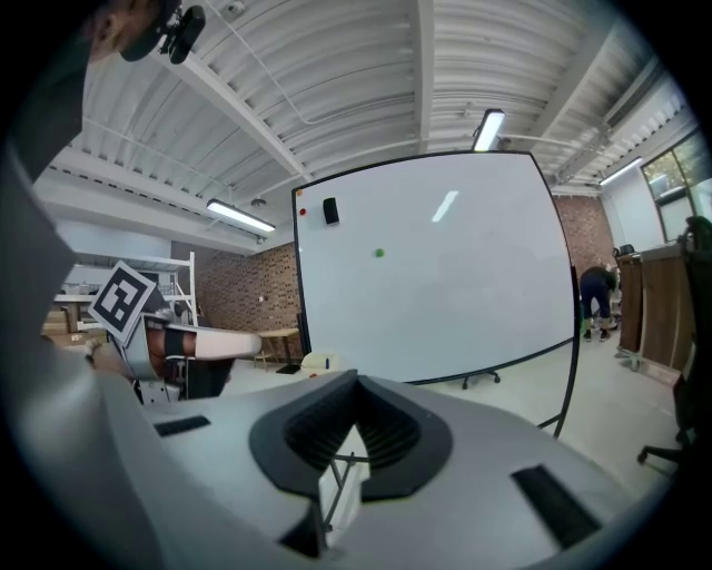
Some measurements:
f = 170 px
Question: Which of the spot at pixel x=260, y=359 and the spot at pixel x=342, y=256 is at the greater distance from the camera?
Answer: The spot at pixel x=260, y=359

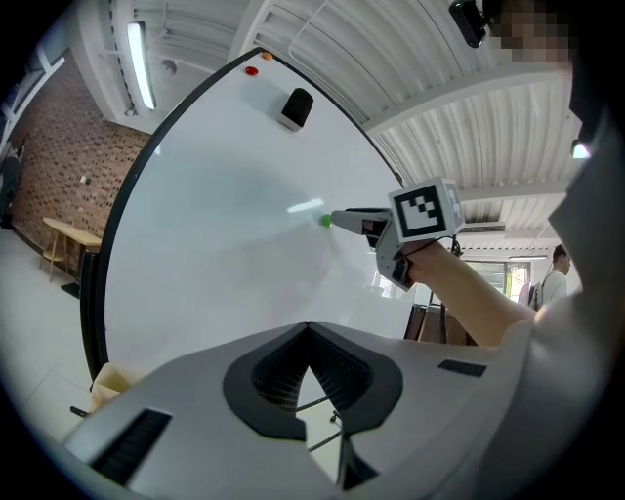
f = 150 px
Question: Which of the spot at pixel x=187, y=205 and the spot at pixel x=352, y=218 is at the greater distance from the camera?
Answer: The spot at pixel x=352, y=218

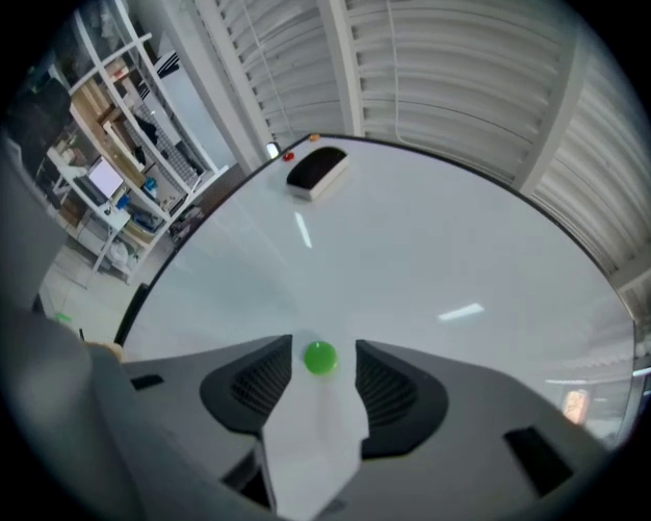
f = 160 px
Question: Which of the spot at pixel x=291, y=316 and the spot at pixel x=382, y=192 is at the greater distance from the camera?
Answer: The spot at pixel x=382, y=192

